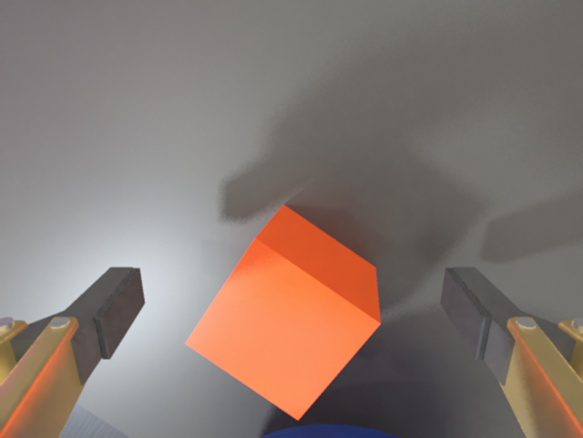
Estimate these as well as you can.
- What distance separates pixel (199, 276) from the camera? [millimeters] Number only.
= 184
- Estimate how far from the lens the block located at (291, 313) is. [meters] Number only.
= 0.128
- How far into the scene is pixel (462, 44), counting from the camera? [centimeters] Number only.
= 14.2
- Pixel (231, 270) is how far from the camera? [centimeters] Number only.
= 18.0
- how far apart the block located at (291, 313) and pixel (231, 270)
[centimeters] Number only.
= 5.9
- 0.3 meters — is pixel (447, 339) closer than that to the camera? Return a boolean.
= true
